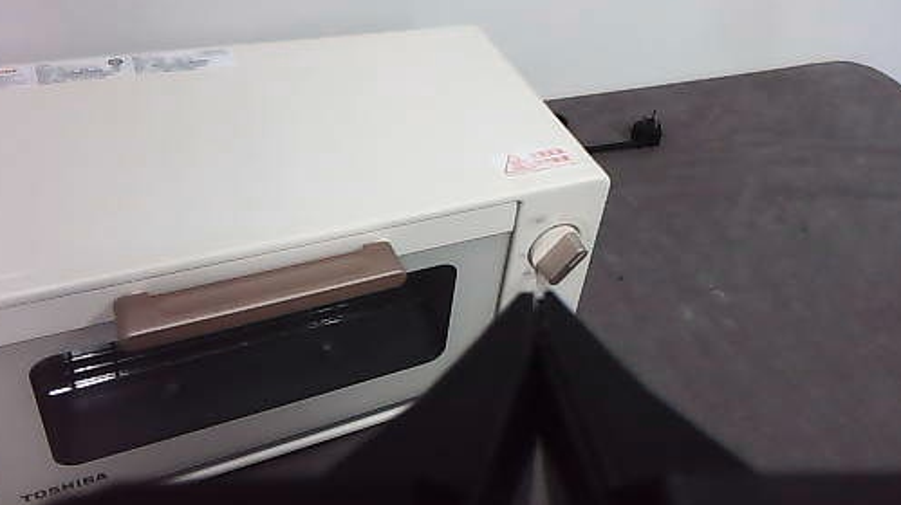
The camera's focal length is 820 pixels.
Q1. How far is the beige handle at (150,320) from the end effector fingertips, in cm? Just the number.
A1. 31.1

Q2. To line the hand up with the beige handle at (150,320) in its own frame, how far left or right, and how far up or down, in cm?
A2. 17.6 to the left, then 13.1 down

